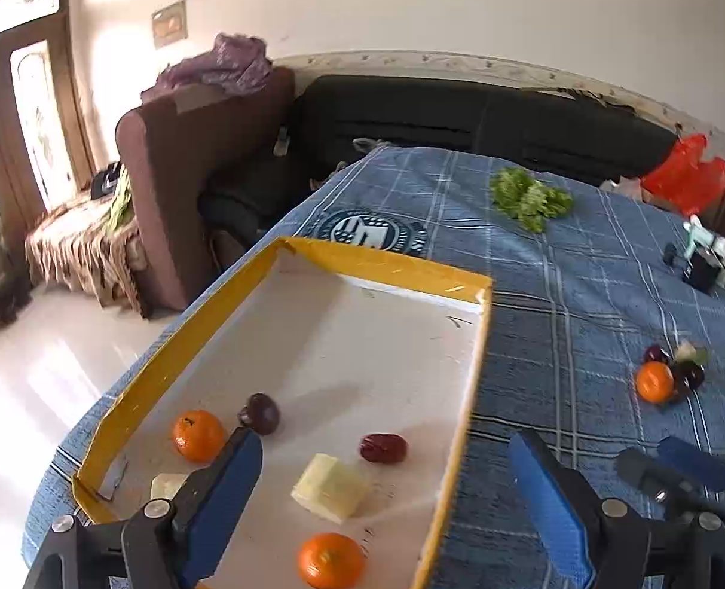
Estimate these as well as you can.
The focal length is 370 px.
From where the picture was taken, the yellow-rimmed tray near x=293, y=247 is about 1.3 feet away.
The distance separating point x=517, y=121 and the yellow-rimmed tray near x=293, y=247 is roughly 4.4 feet.
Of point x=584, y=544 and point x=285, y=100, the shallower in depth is point x=584, y=544.
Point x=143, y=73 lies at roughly 6.3 feet from the camera.
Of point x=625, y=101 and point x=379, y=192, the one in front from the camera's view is point x=379, y=192.
